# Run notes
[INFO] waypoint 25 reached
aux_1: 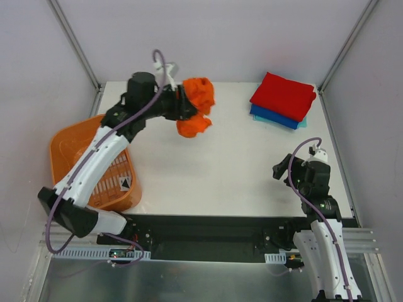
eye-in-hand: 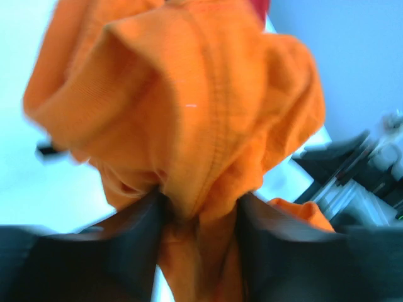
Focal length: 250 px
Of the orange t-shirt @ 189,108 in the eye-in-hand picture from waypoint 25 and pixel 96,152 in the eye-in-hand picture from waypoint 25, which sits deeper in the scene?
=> pixel 96,152 in the eye-in-hand picture from waypoint 25
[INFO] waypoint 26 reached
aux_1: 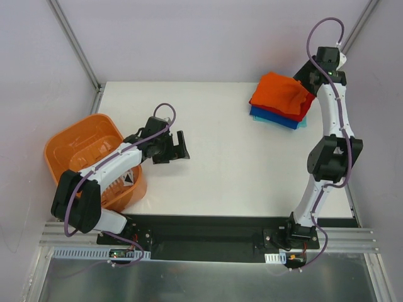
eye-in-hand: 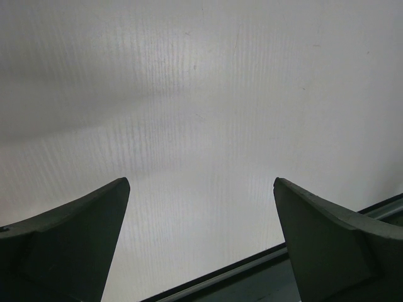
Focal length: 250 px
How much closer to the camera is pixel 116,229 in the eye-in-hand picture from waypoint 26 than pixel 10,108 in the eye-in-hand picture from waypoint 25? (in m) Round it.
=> 0.25
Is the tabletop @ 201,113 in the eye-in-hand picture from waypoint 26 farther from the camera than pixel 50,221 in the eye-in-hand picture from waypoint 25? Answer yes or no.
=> No
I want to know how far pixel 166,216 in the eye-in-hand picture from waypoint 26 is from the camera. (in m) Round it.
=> 0.25
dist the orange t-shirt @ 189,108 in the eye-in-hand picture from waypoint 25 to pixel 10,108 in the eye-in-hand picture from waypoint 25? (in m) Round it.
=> 0.40
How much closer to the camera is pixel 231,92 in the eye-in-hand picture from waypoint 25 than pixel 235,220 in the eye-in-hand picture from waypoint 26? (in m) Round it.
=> 0.19
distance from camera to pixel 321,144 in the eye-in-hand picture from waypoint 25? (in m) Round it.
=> 0.72
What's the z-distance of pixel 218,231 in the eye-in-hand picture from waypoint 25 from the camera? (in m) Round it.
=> 0.11
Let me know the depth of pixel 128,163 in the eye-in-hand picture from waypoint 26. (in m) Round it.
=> 0.21
